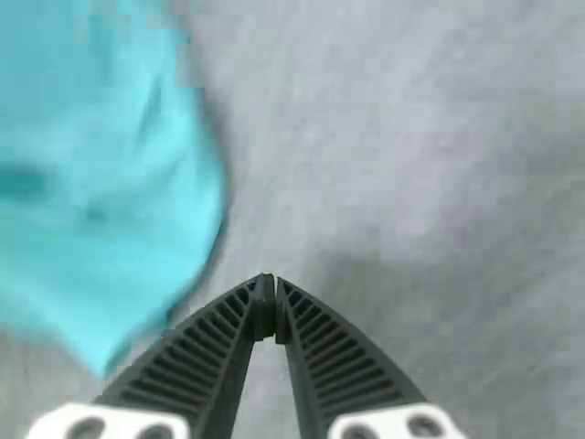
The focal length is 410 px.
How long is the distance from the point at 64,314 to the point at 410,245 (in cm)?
13.6

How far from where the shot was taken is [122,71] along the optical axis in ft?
0.618

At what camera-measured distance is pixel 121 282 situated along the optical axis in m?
0.163

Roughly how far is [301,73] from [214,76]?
0.127 feet

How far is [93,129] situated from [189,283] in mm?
84

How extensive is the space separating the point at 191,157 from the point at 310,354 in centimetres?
11.1

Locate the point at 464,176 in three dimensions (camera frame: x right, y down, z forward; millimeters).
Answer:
(65, -17, 164)

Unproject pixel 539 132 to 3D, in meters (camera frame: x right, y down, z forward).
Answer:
(0.095, -0.035, 0.165)

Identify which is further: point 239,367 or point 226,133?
point 226,133

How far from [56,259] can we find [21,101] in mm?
79

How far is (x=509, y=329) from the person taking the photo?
151 mm

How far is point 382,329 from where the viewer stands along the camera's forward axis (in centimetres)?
15.5

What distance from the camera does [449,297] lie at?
0.155 meters

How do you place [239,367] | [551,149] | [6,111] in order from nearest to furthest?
[239,367]
[551,149]
[6,111]

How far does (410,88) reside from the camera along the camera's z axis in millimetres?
174

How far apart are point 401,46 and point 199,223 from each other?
0.114m

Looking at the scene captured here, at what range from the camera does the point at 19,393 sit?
0.163 m

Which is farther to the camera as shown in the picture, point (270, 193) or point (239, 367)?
point (270, 193)

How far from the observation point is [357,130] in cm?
17.3

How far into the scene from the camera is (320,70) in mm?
179

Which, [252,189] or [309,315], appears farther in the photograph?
[252,189]

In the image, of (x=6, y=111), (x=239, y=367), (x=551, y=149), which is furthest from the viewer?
(x=6, y=111)

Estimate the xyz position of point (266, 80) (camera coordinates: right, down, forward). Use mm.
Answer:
(-15, -61, 181)
